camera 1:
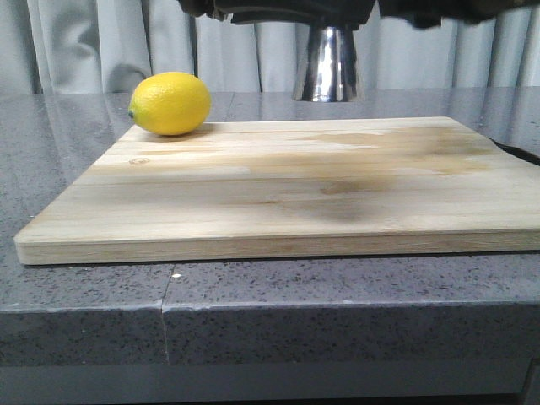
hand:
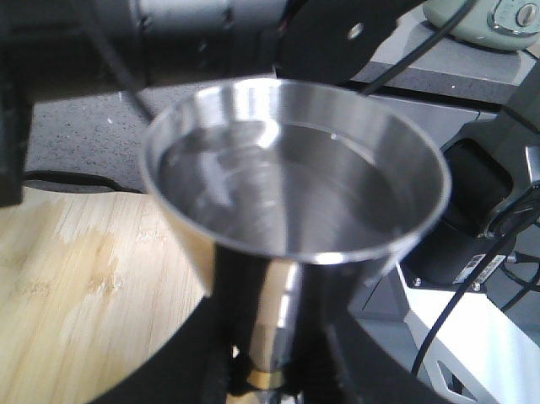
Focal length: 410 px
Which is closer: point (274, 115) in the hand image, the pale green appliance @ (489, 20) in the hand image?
Of the pale green appliance @ (489, 20) in the hand image and point (274, 115) in the hand image, the one nearer the lens is point (274, 115) in the hand image.
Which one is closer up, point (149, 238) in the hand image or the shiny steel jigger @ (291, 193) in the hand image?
From the camera's viewpoint, the closer of point (149, 238) in the hand image and the shiny steel jigger @ (291, 193) in the hand image is the shiny steel jigger @ (291, 193) in the hand image.
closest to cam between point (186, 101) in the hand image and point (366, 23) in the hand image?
In the comparison between point (186, 101) in the hand image and point (366, 23) in the hand image, the closer to the camera is point (186, 101) in the hand image.
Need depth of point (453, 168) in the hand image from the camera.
The camera is separated from point (453, 168) in the hand image by 15.6 inches.
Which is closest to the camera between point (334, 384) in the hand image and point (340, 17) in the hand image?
Of point (334, 384) in the hand image and point (340, 17) in the hand image, nearest the camera position is point (334, 384) in the hand image.
